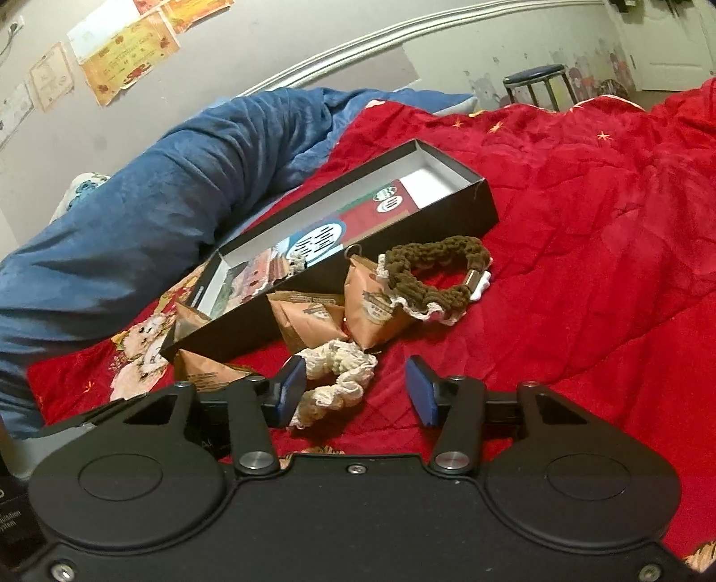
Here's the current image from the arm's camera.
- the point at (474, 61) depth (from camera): 126.0 centimeters
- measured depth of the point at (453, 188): 32.5 centimeters
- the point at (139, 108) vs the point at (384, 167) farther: The point at (139, 108)
